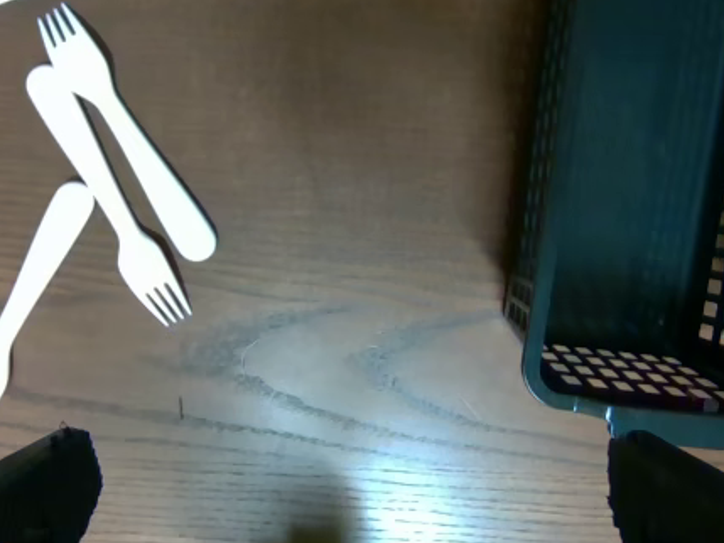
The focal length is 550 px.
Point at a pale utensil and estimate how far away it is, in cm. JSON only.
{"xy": [76, 56], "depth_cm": 30.2}
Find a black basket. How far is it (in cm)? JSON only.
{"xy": [696, 181], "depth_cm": 30.5}
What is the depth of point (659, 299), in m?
0.31
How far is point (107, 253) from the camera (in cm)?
31.4
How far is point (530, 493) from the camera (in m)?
0.33
